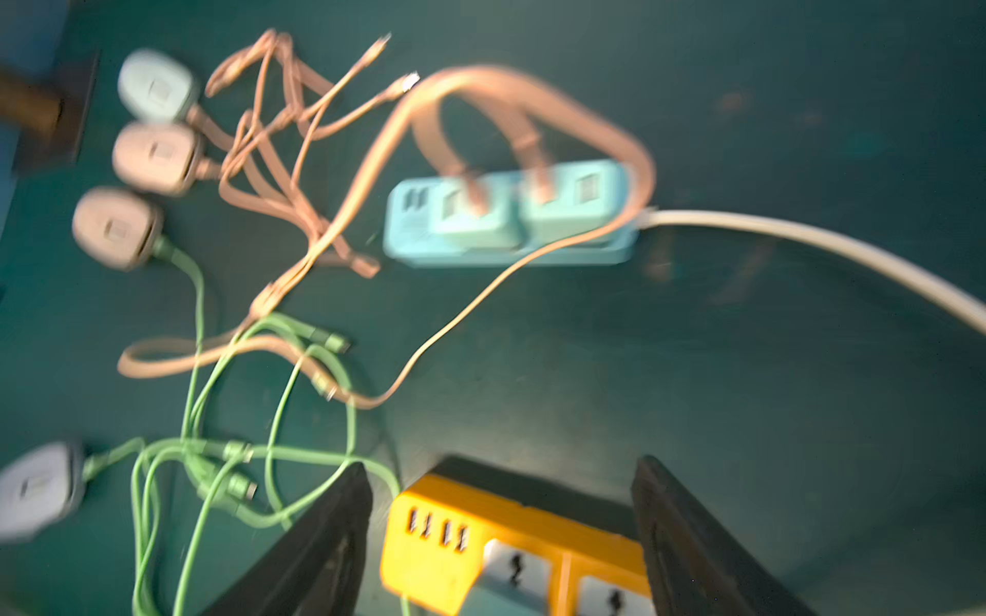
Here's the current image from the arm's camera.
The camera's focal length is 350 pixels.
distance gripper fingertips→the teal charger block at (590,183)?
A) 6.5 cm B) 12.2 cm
B
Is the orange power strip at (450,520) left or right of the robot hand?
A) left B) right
A
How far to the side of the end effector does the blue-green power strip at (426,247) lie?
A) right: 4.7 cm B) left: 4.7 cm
B
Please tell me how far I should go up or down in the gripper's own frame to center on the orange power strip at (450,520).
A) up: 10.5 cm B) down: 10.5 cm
B
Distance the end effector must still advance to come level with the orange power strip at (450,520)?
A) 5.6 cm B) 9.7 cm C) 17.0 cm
A
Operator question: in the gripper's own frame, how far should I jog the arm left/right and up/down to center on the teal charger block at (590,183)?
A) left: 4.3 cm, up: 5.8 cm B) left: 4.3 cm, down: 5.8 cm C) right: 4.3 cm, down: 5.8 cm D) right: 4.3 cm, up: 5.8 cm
D
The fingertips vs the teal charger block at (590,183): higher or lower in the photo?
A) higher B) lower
B
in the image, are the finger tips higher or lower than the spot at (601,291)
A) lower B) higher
A
